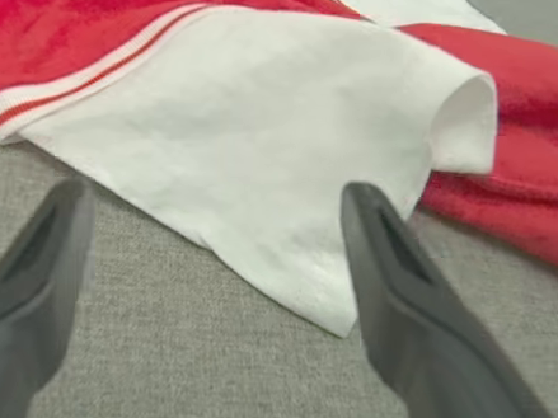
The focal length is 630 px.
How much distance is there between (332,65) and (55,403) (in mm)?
123

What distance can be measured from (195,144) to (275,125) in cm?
2.6

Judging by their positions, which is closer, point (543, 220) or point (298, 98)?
point (298, 98)

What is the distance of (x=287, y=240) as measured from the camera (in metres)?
0.191

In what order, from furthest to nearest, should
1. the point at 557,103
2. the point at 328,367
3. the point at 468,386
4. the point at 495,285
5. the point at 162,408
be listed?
the point at 557,103 → the point at 495,285 → the point at 328,367 → the point at 162,408 → the point at 468,386

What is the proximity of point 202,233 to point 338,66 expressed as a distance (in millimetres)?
66

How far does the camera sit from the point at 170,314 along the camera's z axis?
173 mm

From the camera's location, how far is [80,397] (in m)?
0.151

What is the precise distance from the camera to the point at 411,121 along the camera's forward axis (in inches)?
7.17

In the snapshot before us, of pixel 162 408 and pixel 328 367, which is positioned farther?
pixel 328 367

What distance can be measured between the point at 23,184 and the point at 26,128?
0.059 feet

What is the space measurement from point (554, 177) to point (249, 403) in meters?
0.145

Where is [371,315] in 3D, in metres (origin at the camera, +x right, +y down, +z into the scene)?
(0.013, 0.014, 0.089)

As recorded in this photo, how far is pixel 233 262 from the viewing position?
0.189 metres

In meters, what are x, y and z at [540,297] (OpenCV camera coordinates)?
(0.090, 0.030, 0.229)

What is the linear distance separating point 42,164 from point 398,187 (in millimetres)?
110

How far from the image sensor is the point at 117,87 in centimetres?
19.3

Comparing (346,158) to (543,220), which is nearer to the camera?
(346,158)

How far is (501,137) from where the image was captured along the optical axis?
0.243 metres

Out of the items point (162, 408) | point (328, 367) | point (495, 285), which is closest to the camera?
point (162, 408)

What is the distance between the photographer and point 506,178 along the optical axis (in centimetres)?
23.1

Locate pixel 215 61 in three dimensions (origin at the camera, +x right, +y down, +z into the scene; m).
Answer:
(-0.020, -0.047, 0.195)

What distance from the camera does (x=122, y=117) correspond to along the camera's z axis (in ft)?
0.620
